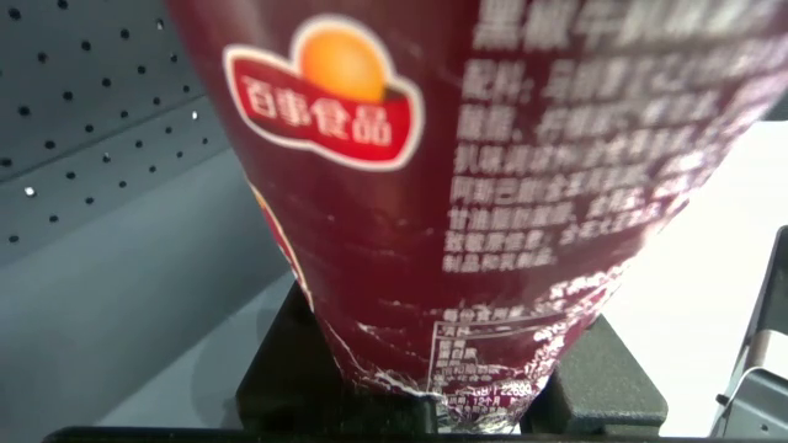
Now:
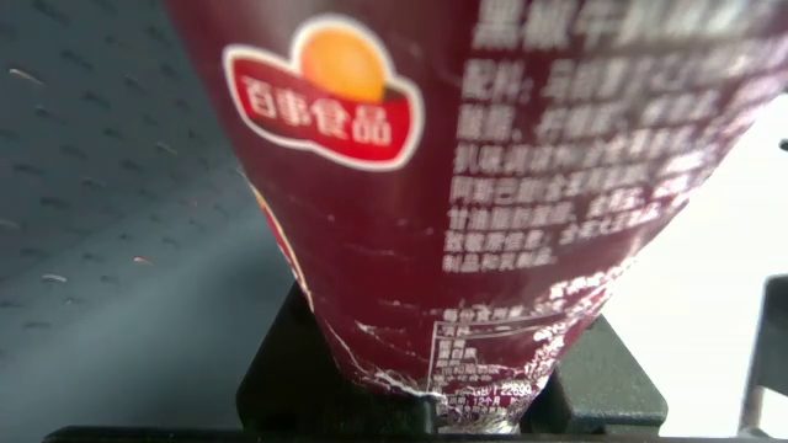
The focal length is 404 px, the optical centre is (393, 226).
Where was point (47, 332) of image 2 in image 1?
[68, 227]
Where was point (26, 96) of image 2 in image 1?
out of view
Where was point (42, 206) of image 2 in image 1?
[62, 100]
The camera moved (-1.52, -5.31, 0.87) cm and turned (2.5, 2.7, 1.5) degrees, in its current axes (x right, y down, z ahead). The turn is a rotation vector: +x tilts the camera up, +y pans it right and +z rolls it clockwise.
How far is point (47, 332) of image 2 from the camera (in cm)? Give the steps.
Same point in image 1: (68, 227)
Lens distortion: small
Corrected for the turn = (68, 227) rotated by (-2.5, -2.7, -1.5) degrees = (35, 254)
Disparity in y = 254 - 332 = -78 px
Pixels from centre = 254 - 226 = 28 px
Depth = (focal length * move down - pixels from centre * move ahead) / disparity = (404 * (-5.31) - 28 * 0.87) / (-78) = (-2145.24 - 24.36) / (-78) = -2169.6 / (-78) = 27.8 cm
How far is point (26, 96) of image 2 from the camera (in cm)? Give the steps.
Same point in image 1: out of view, so can't triangulate
Depth ~ 21.6 cm
